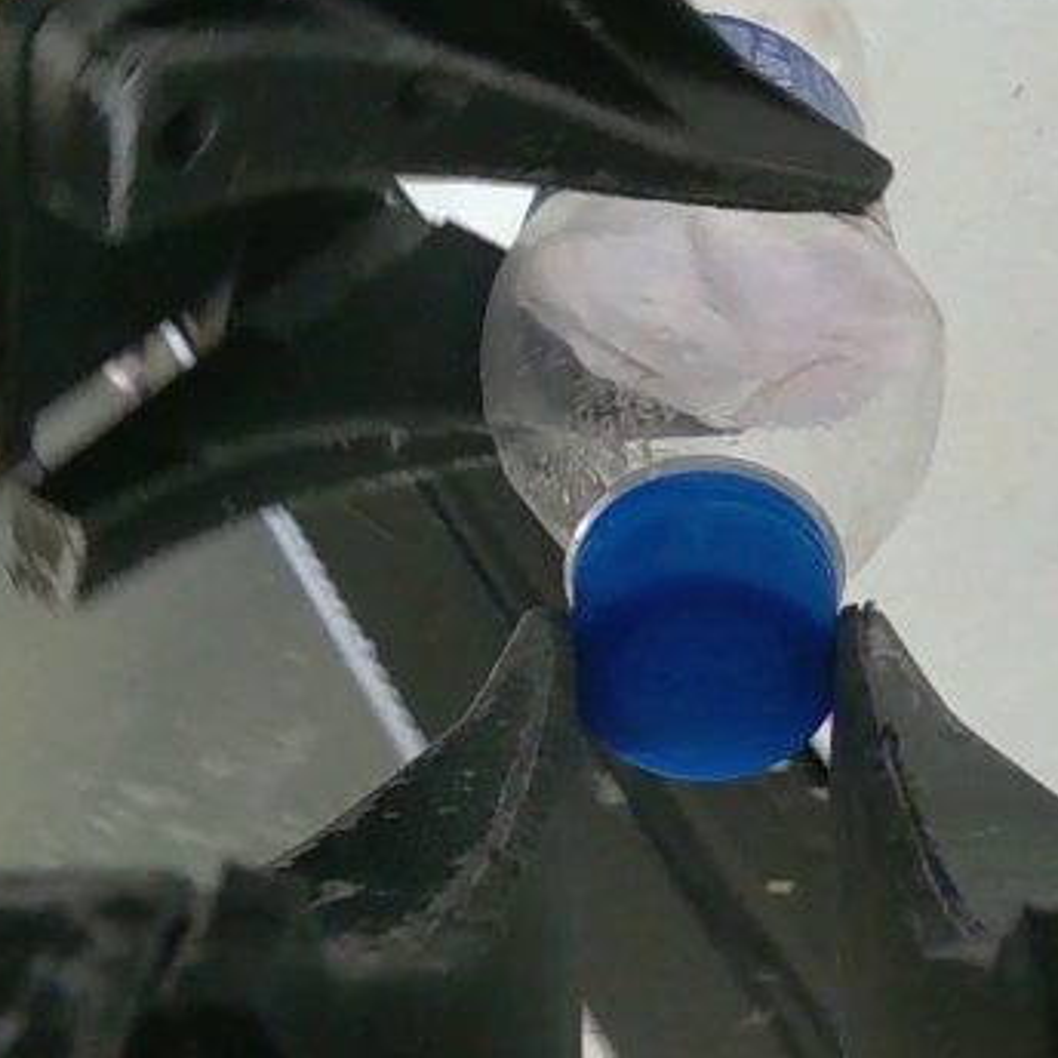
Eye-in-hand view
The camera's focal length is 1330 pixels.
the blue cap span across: 2.7 centimetres
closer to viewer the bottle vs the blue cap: the blue cap
